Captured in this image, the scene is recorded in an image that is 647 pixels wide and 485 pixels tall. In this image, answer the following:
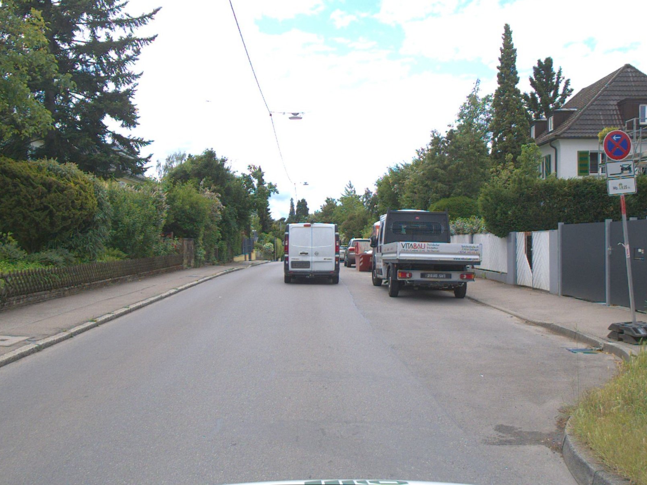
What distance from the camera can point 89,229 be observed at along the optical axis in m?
18.0

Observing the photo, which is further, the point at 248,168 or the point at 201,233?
the point at 248,168

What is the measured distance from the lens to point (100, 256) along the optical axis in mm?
18584

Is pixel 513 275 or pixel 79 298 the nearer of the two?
pixel 79 298

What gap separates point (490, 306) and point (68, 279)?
388 inches

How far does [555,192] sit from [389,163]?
2270cm

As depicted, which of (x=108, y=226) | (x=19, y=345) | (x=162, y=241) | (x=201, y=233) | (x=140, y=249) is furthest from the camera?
(x=201, y=233)

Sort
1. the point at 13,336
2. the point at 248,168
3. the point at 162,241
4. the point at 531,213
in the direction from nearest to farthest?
the point at 13,336, the point at 531,213, the point at 162,241, the point at 248,168

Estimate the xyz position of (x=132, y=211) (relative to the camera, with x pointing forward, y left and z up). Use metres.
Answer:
(22.06, 6.47, 1.00)

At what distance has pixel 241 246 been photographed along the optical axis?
55.3 metres

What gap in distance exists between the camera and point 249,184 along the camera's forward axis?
1845 inches

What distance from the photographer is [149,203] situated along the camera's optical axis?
23764 mm

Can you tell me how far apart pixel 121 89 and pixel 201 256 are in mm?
8580

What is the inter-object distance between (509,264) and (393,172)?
21026 mm

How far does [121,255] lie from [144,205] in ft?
7.63

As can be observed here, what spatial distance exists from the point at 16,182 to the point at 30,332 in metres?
8.21

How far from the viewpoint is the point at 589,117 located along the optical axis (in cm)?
3727

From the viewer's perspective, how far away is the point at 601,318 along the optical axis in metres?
11.3

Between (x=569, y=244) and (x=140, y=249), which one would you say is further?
(x=140, y=249)

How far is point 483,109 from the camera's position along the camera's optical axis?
4833cm

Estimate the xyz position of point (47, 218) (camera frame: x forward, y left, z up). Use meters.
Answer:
(16.74, 7.07, 0.60)

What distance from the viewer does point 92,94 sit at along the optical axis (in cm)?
2962

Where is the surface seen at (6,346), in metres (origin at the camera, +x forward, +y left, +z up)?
(8.59, 4.17, -1.31)
